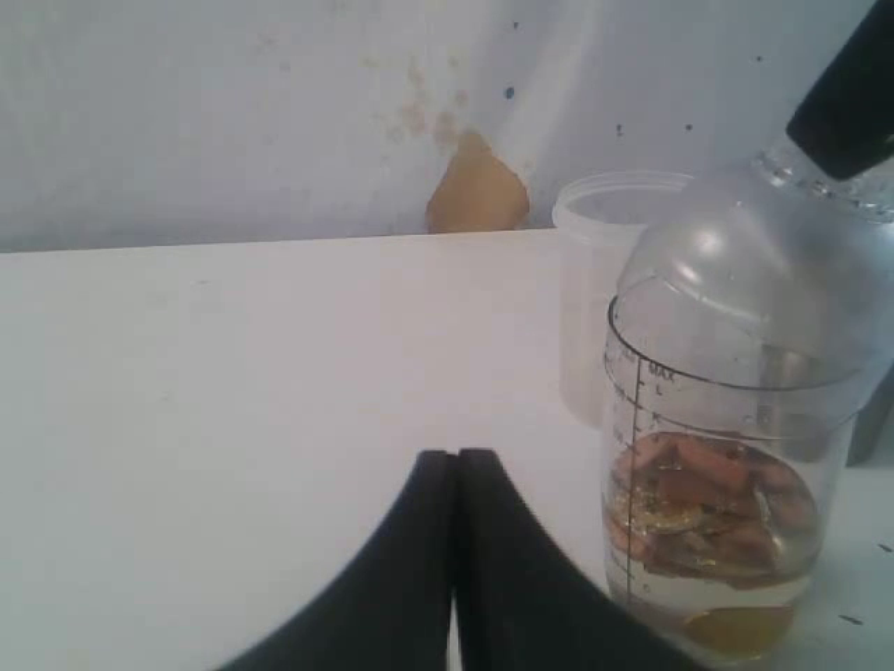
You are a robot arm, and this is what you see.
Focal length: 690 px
If the gripper moved sideways into the frosted translucent cup at pixel (601, 280), which side of the gripper, left or right, would trail behind the contact, as the camera sees it?
[A] right
[B] left
B
Where would you grab the measuring cup at pixel (727, 462), its right or left side, to pull it out toward the nearest side edge of the image?
[A] right
[B] left
A
If I flick the frosted translucent cup at pixel (601, 280) sideways toward whichever left-or-right border of the image is farthest, does it go left or right?
[A] right
[B] left
B
